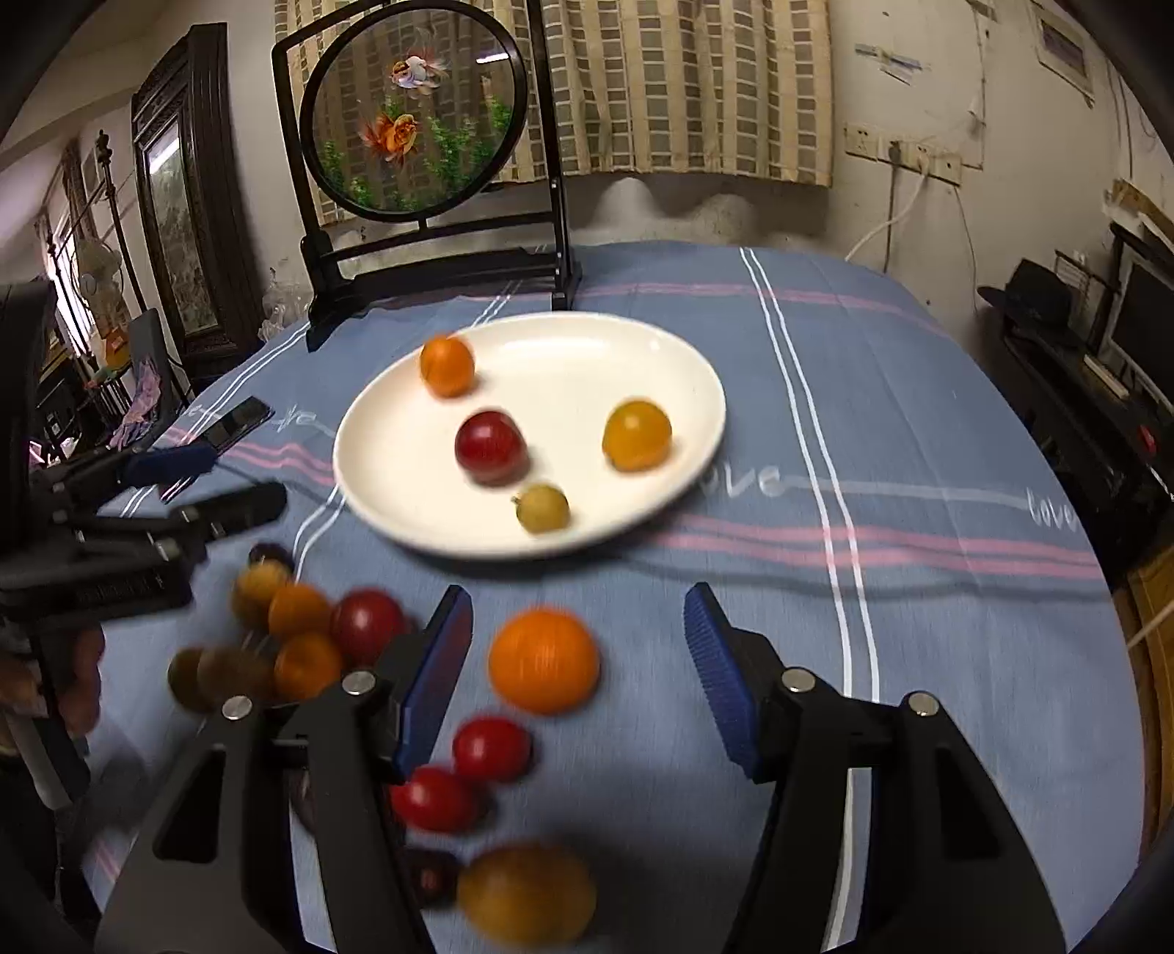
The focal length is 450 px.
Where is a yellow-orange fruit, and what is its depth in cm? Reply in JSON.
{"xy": [636, 434], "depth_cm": 24.5}
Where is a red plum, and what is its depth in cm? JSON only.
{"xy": [489, 448], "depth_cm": 24.0}
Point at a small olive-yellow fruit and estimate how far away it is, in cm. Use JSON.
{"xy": [543, 507], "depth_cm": 20.6}
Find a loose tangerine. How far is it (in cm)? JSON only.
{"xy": [543, 658], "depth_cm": 15.4}
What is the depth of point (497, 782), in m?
0.14
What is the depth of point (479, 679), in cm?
18.1
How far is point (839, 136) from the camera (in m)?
0.69
